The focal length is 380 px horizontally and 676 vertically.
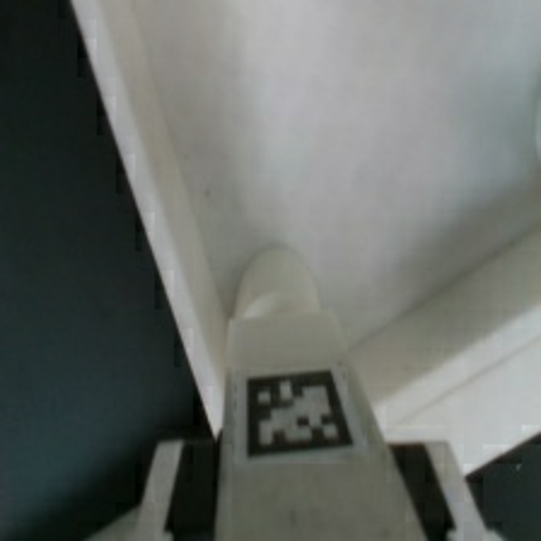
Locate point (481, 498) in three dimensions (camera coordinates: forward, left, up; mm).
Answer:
(168, -91, -57)

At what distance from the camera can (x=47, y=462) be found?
0.169 metres

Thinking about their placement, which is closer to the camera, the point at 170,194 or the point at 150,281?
the point at 170,194

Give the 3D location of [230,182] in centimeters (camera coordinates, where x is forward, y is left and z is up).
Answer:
(14.1, 1.6, 1.8)

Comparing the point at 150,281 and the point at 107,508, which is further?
the point at 107,508

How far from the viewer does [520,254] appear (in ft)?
0.469

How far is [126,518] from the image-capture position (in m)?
0.171

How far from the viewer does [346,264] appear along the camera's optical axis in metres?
0.147

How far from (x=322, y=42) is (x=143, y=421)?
4.44 inches

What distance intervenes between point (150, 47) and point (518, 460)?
17.5 centimetres

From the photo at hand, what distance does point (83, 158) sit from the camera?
14.0 centimetres

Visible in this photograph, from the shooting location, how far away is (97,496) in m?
0.172

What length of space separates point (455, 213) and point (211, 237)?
91mm

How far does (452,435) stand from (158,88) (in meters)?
0.123

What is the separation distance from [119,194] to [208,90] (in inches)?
1.61

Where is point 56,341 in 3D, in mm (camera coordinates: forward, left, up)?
(156, 89, -17)

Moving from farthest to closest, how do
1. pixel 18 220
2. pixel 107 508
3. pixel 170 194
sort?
pixel 107 508
pixel 18 220
pixel 170 194

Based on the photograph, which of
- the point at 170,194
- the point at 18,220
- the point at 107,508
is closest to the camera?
the point at 170,194

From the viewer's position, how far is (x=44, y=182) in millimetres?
143

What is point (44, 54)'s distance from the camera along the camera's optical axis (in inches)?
5.23

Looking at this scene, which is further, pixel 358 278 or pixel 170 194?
pixel 358 278

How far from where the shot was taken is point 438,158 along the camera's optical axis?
0.452ft
